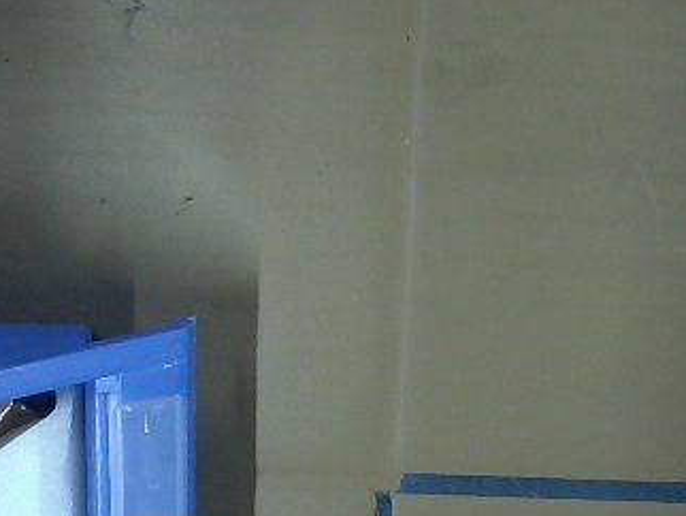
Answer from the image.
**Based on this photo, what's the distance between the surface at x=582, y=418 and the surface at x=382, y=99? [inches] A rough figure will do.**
7 inches.

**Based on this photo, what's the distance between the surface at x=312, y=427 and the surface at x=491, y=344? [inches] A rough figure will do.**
4 inches.

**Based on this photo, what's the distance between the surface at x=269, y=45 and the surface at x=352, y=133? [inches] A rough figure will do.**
2 inches.

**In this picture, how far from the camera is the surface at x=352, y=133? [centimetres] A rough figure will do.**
43 centimetres.

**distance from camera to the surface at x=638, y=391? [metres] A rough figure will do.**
0.45 metres.

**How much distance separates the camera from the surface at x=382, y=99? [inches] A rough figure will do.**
17 inches.

